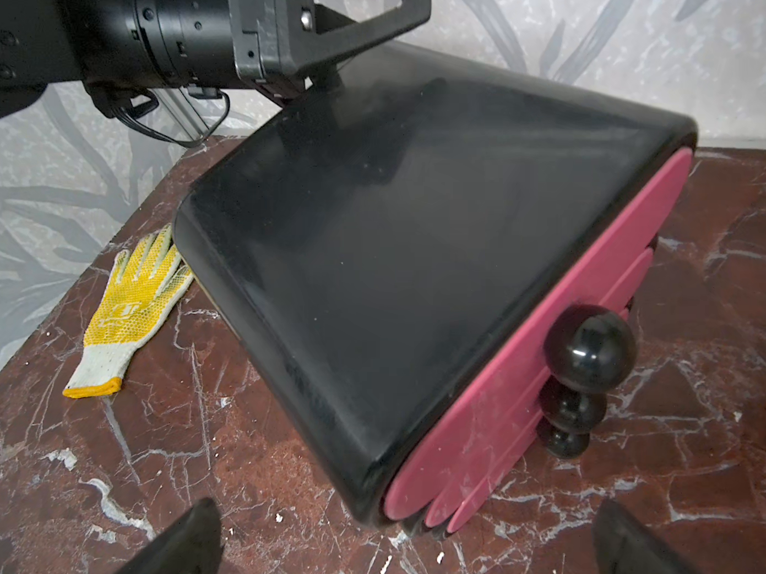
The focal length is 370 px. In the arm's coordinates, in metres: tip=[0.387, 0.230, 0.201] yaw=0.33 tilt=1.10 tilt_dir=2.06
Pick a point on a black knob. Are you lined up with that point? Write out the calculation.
Black knob: at (588, 345)
Where the gripper would land if lowered vertically: (487, 557)
Offset right in the picture ~ 0.061 m
Offset up in the picture ~ 0.053 m
Picture right, in the arm's axes = (cos(yaw), sin(yaw)) = (cos(0.33), sin(0.33)) = (0.946, 0.324)
Picture up, in the arm's axes = (-sin(yaw), cos(yaw)) = (-0.324, 0.946)
Move = offset right * picture right + offset up * picture up = 0.061 * (0.946, 0.324) + 0.053 * (-0.324, 0.946) = (0.041, 0.070) m
New position = tip + move = (0.387, 0.230) + (0.041, 0.070) = (0.428, 0.300) m
Distance to move = sqrt(0.041**2 + 0.070**2) = 0.081 m
Lined up (within 0.02 m)? 0.081 >= 0.02, so no
